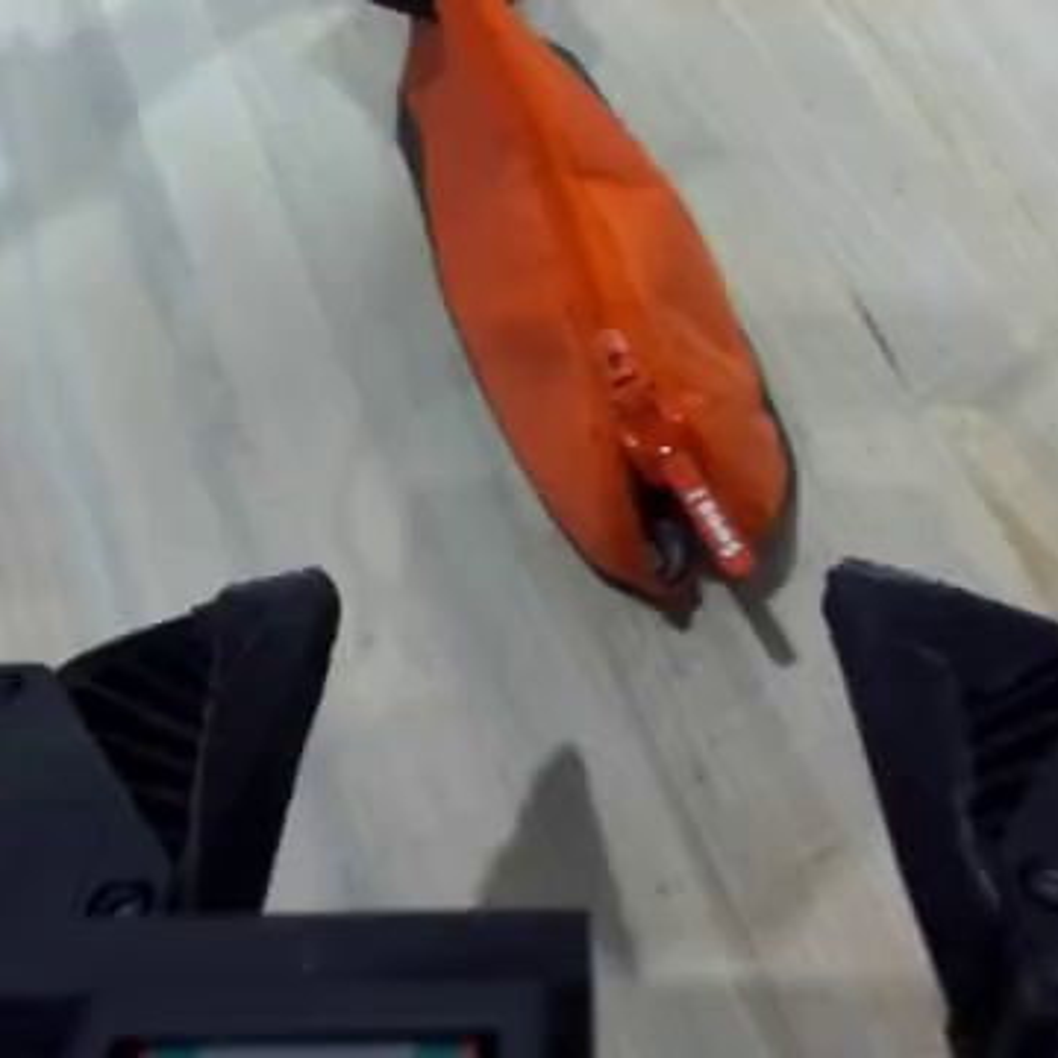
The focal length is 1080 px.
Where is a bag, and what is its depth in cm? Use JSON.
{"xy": [577, 274], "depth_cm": 31.0}
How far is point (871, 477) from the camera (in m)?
0.366
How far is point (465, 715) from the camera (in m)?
0.369
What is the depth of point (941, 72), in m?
0.407
